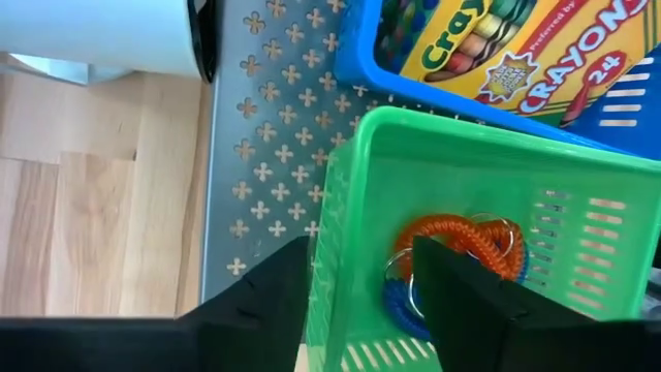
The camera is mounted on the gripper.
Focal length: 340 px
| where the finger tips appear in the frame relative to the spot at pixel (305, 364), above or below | above |
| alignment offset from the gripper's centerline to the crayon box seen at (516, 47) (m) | 0.06 right; 0.06 up |
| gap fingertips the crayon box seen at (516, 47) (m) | 0.09 |
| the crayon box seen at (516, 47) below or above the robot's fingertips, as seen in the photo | above |
